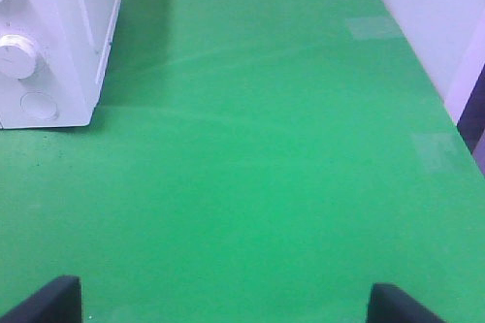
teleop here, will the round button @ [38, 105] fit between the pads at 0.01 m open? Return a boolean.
false
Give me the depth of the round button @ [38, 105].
0.491 m
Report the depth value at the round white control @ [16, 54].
0.432 m
